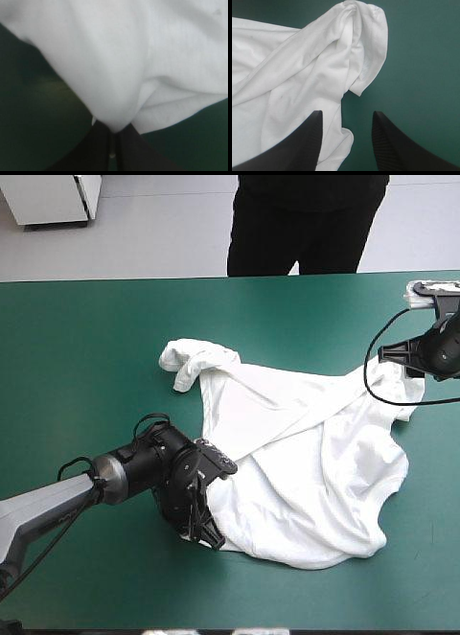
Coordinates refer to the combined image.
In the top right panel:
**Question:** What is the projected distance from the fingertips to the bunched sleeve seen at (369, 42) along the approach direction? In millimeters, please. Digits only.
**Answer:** 157

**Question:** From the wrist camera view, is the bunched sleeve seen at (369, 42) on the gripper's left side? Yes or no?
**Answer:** No.

